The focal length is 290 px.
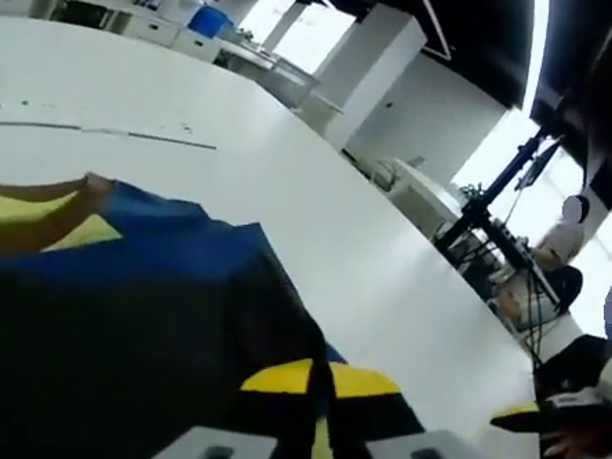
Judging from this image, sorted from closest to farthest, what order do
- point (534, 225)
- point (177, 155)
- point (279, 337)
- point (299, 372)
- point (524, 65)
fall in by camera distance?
point (299, 372)
point (279, 337)
point (177, 155)
point (524, 65)
point (534, 225)

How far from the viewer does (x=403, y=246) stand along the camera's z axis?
45.4cm

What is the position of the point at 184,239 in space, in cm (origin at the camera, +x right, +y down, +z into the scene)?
(-7.8, 0.6, 17.4)

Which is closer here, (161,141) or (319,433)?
(319,433)

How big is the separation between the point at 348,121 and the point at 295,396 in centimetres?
468.6

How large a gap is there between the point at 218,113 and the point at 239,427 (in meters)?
0.458

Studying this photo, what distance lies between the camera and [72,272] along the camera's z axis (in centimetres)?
10.5

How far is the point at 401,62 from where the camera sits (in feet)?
13.046

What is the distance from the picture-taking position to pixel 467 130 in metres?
4.166

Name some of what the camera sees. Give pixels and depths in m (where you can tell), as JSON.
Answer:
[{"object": "brown-and-yellow collar", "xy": [2, 204]}, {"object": "tripod", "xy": [481, 210], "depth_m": 0.721}]

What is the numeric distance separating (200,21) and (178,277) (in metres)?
2.540

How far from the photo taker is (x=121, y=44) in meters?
0.465

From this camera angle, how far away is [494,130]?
12.772 ft

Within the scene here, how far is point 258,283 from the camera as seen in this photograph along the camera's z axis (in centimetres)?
18.0

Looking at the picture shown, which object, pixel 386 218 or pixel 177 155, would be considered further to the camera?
pixel 386 218

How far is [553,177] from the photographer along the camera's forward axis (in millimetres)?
3270

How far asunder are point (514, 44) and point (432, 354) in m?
4.109

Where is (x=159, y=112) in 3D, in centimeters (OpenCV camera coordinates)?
(-18.3, -14.6, 30.8)
